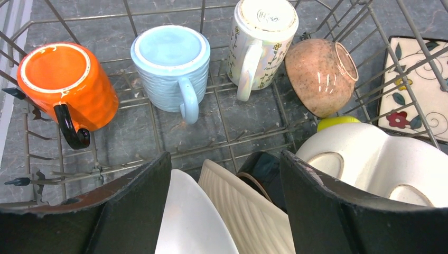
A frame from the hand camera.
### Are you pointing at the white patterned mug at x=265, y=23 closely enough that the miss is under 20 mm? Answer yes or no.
No.

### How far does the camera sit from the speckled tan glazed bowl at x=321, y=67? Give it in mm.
316 mm.

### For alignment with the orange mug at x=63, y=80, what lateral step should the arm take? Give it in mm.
Left by 182 mm.

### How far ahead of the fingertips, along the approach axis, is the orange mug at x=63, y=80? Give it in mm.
123 mm.

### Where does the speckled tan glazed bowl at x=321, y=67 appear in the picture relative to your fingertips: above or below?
Above.

